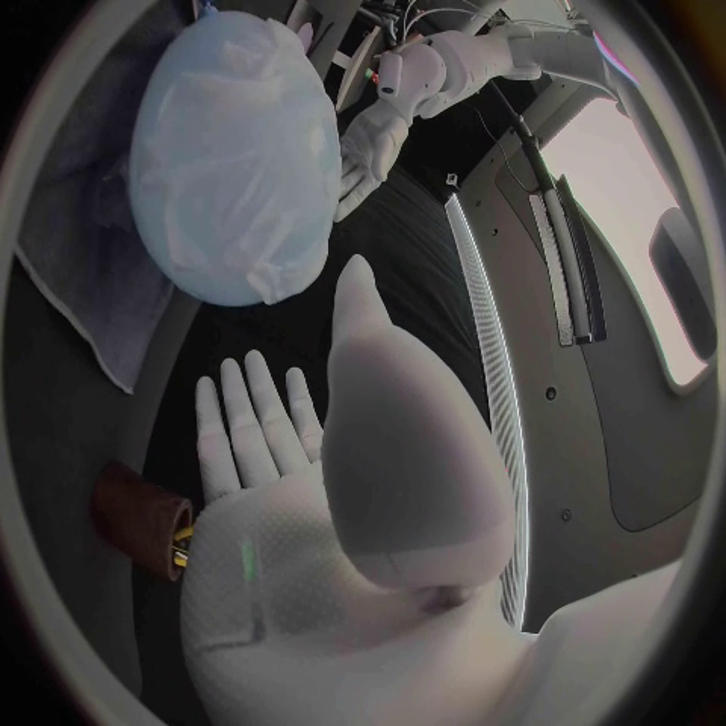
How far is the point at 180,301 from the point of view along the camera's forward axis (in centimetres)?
24.3
